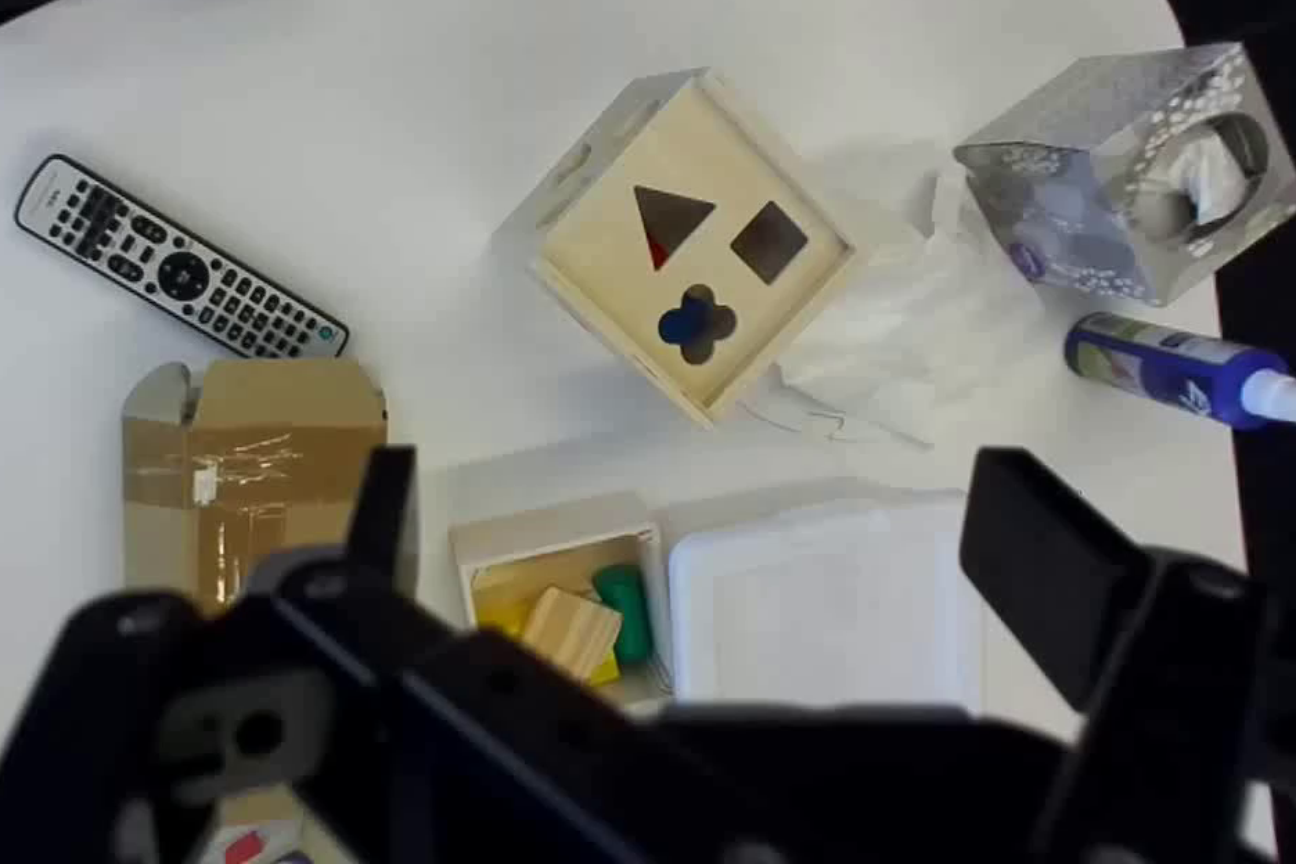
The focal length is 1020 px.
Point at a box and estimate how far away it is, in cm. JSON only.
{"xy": [1134, 176], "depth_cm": 59.5}
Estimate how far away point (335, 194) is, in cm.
64.6
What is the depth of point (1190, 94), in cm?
58.9
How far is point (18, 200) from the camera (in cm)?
61.2
